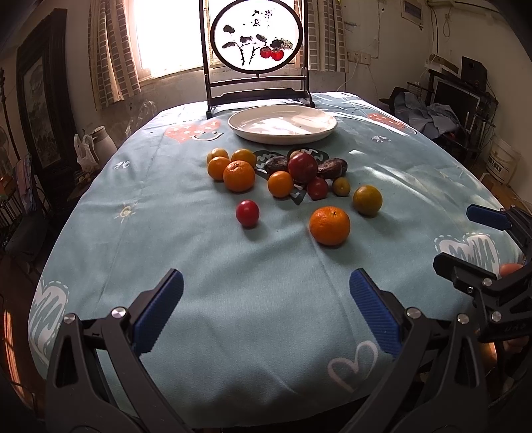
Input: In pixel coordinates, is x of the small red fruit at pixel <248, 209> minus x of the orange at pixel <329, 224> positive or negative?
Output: Negative
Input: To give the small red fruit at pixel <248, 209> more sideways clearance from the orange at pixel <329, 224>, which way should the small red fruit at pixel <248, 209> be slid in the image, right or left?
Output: Left
